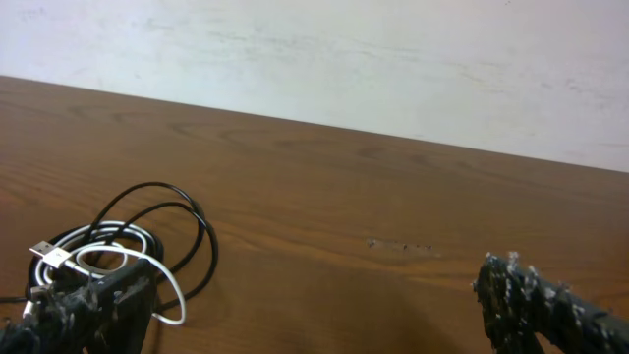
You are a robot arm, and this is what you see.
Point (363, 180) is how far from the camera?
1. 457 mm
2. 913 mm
1
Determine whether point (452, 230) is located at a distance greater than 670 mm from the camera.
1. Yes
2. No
2
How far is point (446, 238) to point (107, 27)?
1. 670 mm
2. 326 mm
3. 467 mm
1
